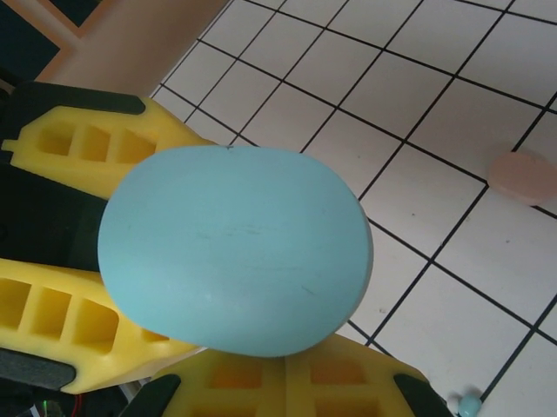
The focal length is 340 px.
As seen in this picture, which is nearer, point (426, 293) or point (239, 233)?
point (239, 233)

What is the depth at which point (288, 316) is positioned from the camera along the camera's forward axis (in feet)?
0.198

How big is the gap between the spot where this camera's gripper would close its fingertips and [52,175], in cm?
8.1

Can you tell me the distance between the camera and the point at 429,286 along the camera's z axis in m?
0.338

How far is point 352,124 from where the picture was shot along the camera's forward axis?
42.8 cm

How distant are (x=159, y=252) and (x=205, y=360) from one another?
24 mm

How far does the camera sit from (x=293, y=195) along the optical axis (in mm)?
63

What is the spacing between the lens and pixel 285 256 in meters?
0.060

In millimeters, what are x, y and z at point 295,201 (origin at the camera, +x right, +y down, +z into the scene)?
(3, -2, 62)

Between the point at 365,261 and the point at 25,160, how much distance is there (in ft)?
0.305

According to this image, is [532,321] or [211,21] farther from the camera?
[211,21]

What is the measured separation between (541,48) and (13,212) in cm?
49.5

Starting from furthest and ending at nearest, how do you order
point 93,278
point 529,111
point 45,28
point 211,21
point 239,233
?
1. point 211,21
2. point 45,28
3. point 529,111
4. point 93,278
5. point 239,233

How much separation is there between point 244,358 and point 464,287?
1.050ft

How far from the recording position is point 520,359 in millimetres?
294

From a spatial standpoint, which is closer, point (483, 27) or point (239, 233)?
point (239, 233)

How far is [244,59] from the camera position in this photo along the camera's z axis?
0.533 meters

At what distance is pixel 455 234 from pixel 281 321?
336 mm

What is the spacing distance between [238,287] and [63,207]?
0.327ft

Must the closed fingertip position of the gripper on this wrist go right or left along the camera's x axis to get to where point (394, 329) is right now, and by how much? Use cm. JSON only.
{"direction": "right", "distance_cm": 11.3}

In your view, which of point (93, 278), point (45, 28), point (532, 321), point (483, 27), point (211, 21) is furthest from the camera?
point (211, 21)

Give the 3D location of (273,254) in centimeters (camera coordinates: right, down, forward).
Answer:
(-0.1, 0.8, 6.1)

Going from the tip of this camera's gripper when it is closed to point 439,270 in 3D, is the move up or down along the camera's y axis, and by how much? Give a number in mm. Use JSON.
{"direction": "down", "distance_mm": 24}

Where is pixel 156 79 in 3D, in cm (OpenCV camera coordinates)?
(-21.1, -23.0, 59.2)

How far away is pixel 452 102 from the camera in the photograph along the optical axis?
1.284 feet

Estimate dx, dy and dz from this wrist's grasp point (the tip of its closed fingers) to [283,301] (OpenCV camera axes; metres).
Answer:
(-0.001, -0.019, -0.033)

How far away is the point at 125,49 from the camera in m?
0.581
